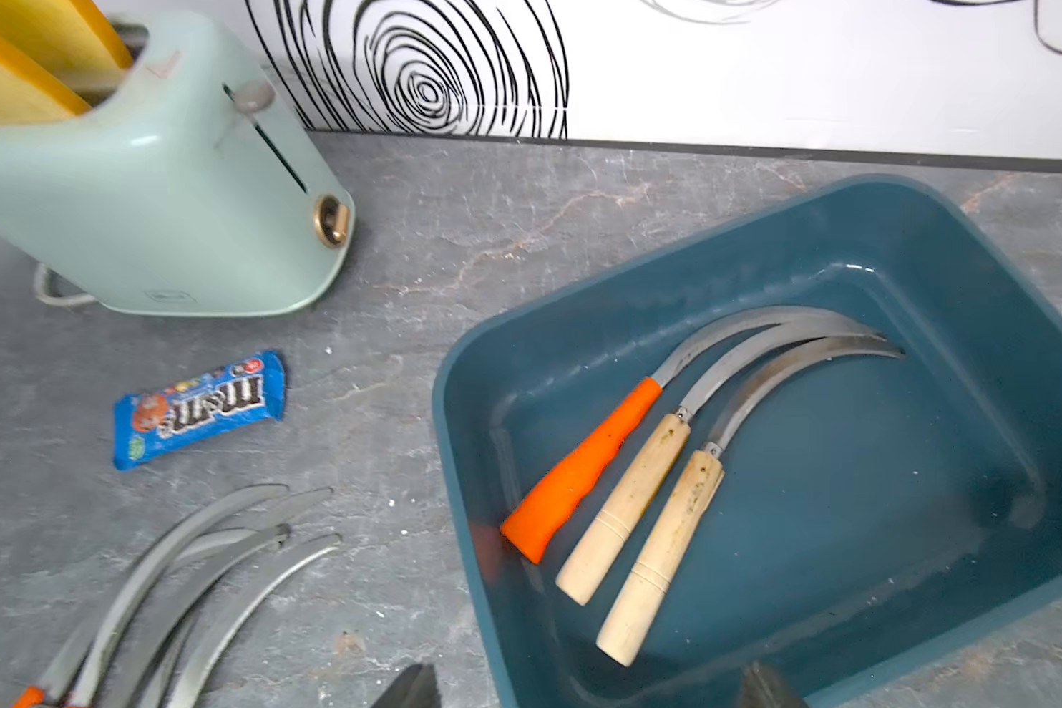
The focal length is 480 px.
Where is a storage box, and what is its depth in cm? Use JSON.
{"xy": [882, 522], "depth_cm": 29.9}
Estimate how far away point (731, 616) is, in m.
0.288
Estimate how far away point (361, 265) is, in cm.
43.0
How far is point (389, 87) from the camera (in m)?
0.492
